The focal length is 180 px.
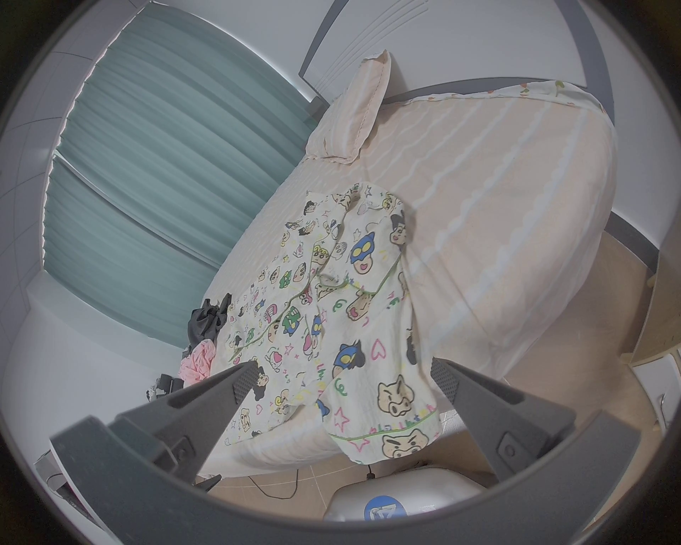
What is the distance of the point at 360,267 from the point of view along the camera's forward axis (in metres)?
0.235

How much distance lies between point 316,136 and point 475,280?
39.19 inches

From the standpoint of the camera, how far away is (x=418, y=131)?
361 millimetres

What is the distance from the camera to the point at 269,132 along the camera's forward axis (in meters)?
1.258

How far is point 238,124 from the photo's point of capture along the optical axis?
1117 millimetres

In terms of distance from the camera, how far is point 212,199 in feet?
4.421

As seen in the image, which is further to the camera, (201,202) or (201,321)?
(201,202)

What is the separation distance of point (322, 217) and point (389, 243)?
23.0 centimetres

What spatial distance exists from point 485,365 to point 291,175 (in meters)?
1.327

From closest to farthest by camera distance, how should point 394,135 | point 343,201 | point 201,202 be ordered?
1. point 343,201
2. point 394,135
3. point 201,202

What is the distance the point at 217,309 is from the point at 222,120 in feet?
4.803

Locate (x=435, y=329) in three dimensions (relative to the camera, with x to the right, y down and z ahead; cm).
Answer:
(9.6, 5.8, 16.9)

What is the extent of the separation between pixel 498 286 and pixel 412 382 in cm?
12.8

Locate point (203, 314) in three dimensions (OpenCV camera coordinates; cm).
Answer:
(-59.7, 18.5, 67.7)

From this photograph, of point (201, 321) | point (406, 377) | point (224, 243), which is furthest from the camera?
point (224, 243)

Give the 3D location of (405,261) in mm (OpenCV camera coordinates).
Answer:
(84, -14, 227)

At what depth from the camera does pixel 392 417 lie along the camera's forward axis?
156 mm

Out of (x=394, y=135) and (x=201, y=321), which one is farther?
(x=201, y=321)

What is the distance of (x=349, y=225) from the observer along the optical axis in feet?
1.114

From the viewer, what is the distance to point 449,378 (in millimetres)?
76

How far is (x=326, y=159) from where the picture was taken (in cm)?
71.1

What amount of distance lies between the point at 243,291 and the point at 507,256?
735 millimetres

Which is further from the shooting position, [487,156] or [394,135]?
[394,135]
